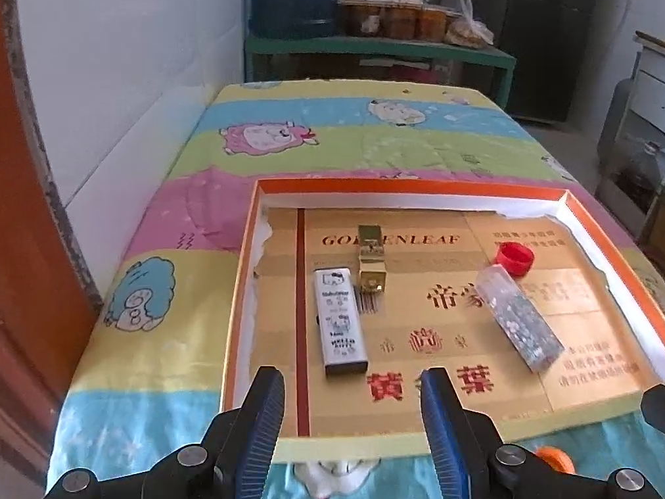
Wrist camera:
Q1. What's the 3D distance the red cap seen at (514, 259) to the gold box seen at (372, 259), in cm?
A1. 12.3 cm.

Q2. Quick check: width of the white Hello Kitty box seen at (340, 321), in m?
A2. 0.025 m.

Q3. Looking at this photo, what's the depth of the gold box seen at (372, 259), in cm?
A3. 27.6 cm.

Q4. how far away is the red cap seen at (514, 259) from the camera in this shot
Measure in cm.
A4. 31.2 cm.

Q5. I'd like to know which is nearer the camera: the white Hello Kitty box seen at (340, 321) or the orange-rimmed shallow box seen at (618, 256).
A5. The white Hello Kitty box.

